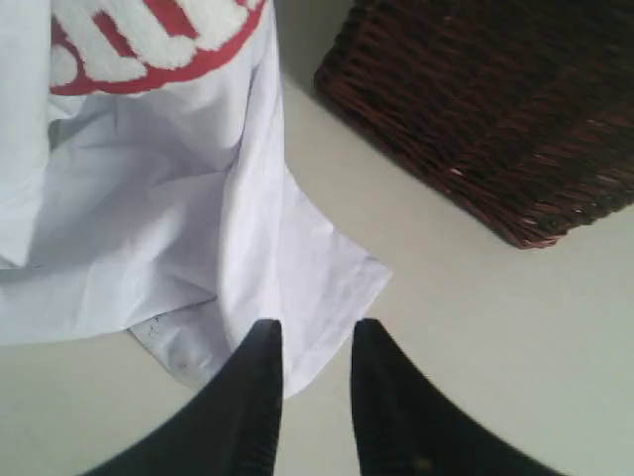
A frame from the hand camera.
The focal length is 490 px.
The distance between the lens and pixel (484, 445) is 68 mm.
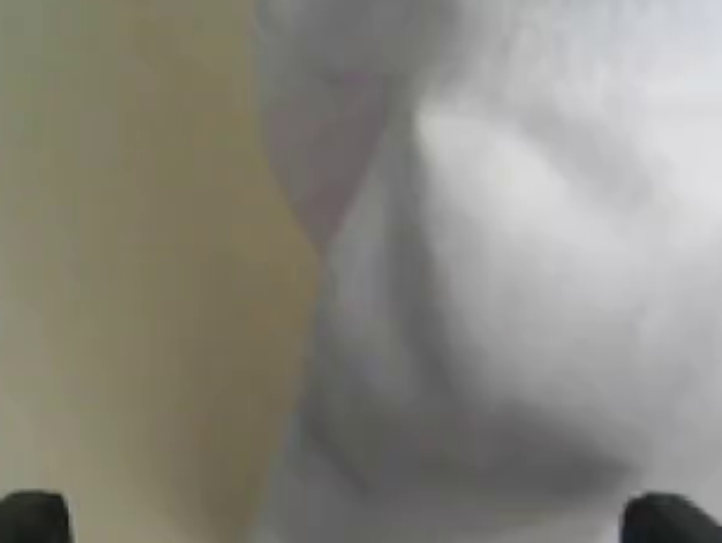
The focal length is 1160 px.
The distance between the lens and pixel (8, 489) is 315 mm.
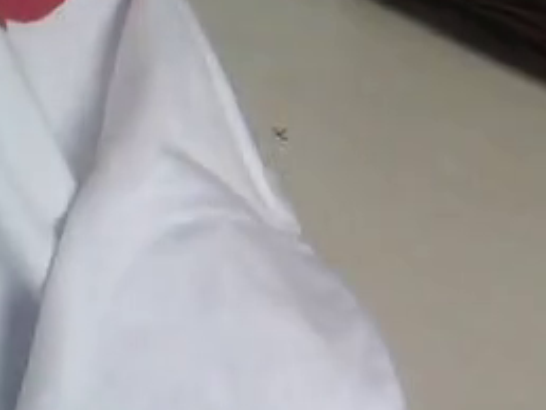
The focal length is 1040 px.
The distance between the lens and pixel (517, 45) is 493 mm.
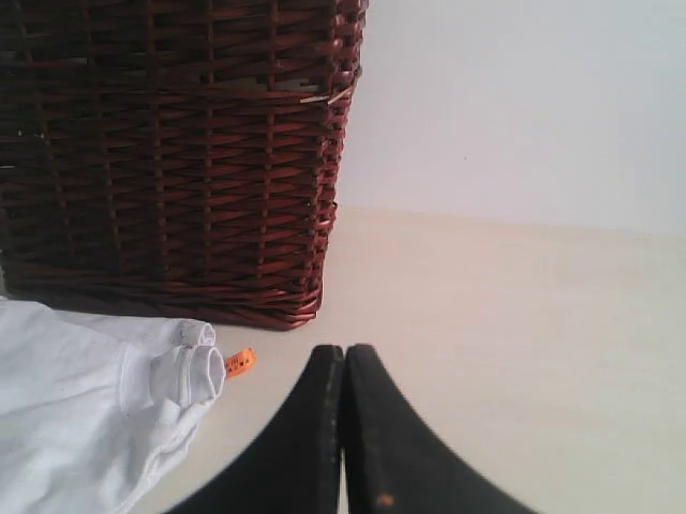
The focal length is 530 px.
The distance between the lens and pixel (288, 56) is 342 mm.
